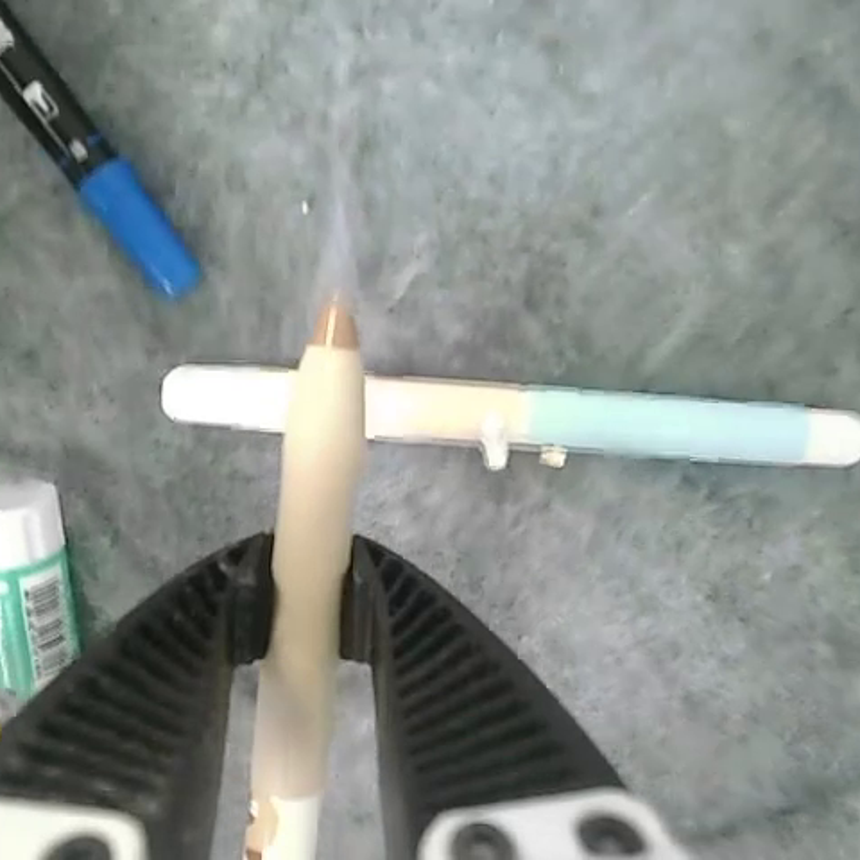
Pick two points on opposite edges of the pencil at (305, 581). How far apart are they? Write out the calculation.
Actual size ≈ 1.0 cm
Opposite edges: (274, 578), (340, 585)
Apparent size = √((340 − 274)² + (585 − 578)²) = 66 px
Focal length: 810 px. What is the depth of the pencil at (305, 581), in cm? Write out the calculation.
Distance = focal length × actual size / apparent size = 810 × 1.0 / 66 = 12.3 cm
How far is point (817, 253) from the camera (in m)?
0.160
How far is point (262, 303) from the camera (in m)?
0.162
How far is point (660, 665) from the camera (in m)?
0.188
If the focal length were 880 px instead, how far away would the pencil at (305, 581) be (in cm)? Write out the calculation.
Distance = focal length × actual size / apparent size = 880 × 1.0 / 66 = 13.3 cm
